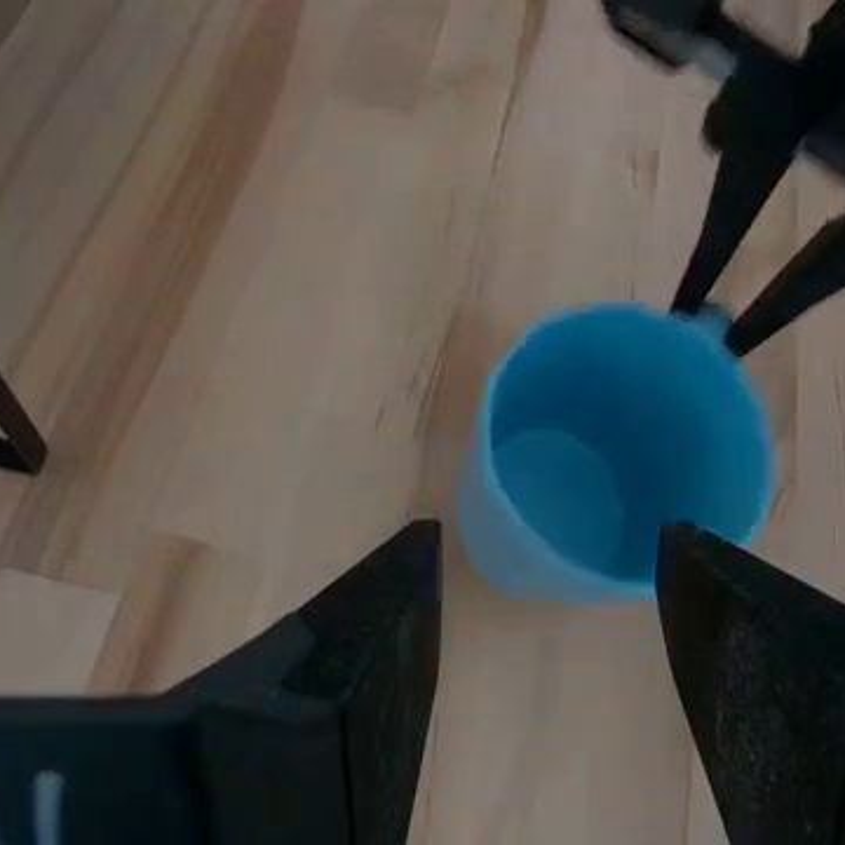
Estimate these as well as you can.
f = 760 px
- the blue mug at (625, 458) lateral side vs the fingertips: right
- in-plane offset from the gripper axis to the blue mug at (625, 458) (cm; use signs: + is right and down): [4.1, 5.6]
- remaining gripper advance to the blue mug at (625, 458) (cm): 17.9
